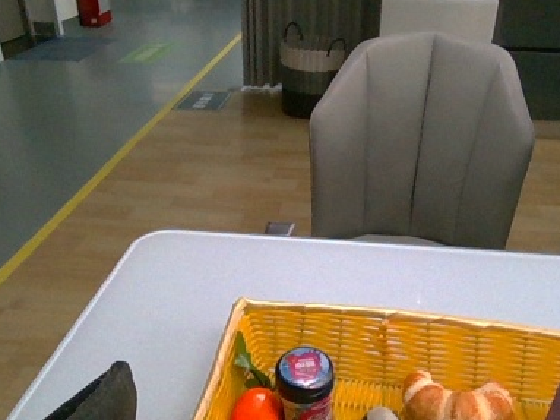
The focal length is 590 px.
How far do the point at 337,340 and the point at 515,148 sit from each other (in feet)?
2.077

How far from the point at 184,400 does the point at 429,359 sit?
239 mm

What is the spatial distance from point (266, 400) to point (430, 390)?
0.462ft

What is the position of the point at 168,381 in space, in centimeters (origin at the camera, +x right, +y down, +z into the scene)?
(-11.2, 17.3, 58.2)

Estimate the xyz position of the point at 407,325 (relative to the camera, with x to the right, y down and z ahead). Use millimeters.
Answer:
(121, 109, 540)

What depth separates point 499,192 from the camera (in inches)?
41.32

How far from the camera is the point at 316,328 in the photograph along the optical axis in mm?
552

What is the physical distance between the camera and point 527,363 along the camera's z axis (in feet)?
1.726

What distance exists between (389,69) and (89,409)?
106.2 centimetres

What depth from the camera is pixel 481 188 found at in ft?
3.518

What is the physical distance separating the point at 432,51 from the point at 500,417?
0.770 metres

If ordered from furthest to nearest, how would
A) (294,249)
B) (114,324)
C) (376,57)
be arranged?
(376,57)
(294,249)
(114,324)

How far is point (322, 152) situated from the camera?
3.649 ft

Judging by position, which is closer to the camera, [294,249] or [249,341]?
[249,341]

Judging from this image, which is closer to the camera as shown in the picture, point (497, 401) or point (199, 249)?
point (497, 401)

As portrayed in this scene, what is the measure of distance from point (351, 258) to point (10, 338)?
1364 mm

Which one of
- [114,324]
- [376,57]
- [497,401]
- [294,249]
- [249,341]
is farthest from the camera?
[376,57]

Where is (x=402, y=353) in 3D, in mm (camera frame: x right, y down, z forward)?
(117, 137, 542)

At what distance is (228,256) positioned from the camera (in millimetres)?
794

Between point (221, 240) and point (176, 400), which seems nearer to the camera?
point (176, 400)

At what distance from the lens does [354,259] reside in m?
0.783

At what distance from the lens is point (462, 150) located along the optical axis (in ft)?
3.538

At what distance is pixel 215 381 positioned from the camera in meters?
0.467
